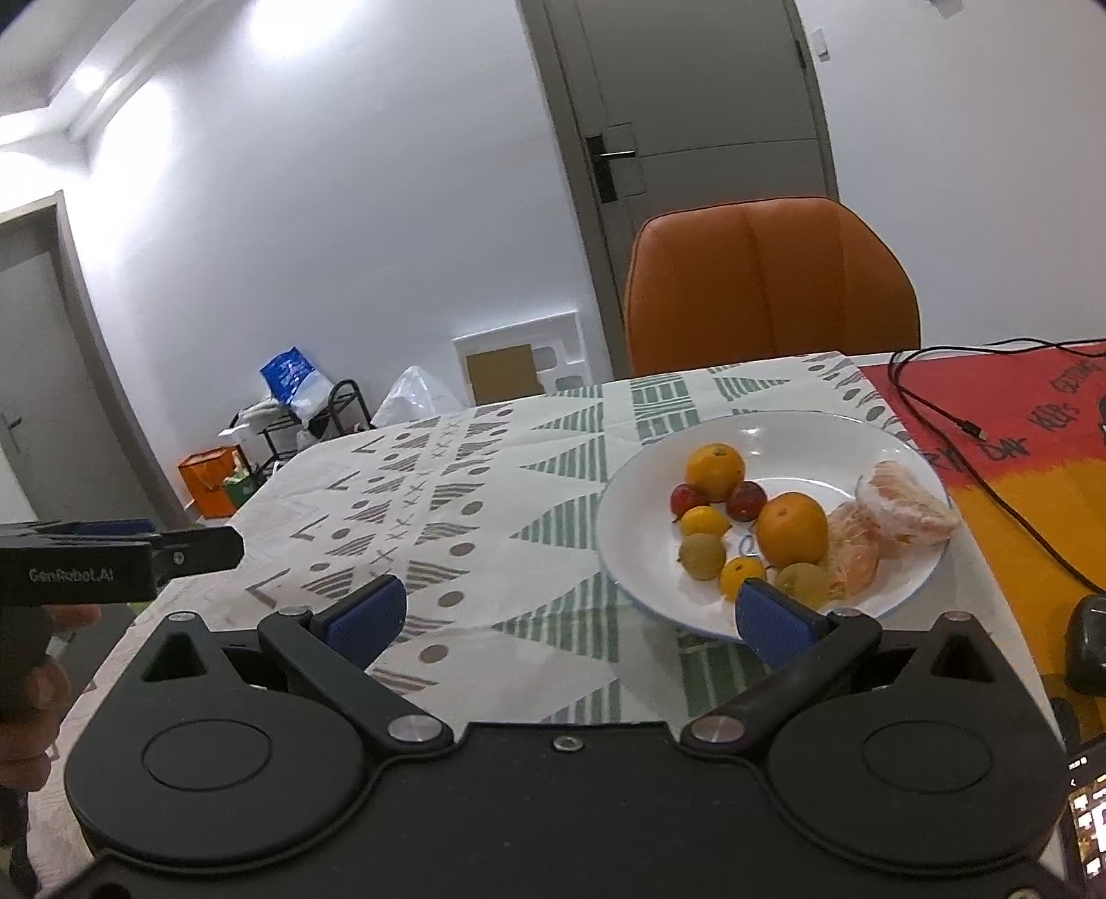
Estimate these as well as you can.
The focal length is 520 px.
After turning this image 90 degrees to the left, is the white plate @ (x=816, y=453) in the bottom or top half?
top
When adding a border on one side to centre the white plate @ (x=816, y=453), which side gets the border, right or left?
right
